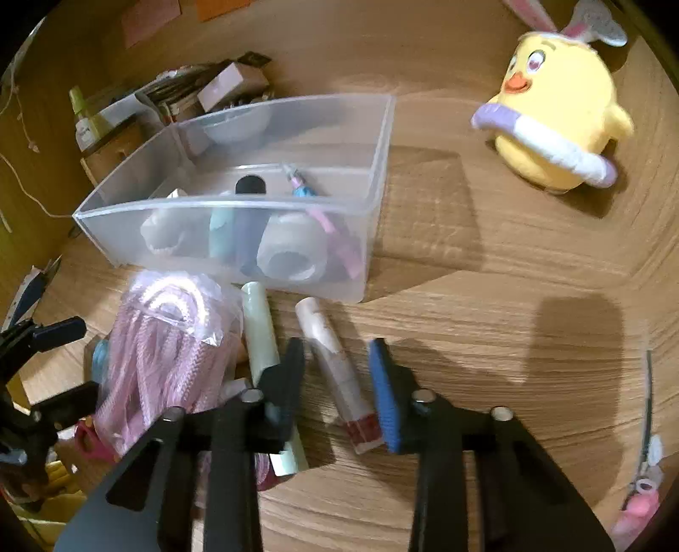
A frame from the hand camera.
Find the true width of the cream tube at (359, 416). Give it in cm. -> 1.4
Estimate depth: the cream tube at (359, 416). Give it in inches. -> 4.1
